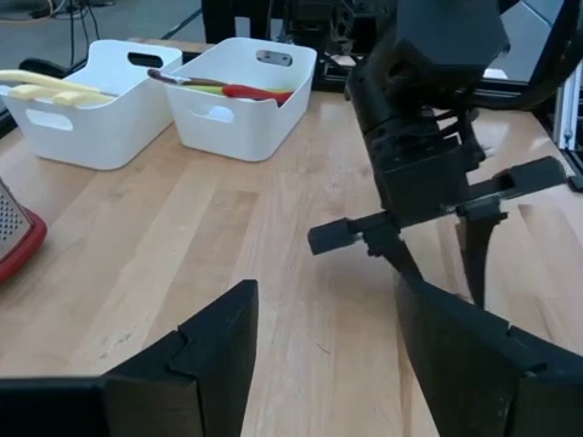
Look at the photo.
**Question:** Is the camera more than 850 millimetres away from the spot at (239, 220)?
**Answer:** no

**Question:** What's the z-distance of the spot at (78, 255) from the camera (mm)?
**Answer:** 345 millimetres

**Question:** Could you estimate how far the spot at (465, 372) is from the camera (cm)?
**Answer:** 7.2 centimetres

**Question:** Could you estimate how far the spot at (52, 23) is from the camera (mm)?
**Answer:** 3538 millimetres

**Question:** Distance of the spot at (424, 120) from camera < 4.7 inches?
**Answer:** no

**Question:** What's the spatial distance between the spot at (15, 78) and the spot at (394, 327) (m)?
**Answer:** 0.491 metres

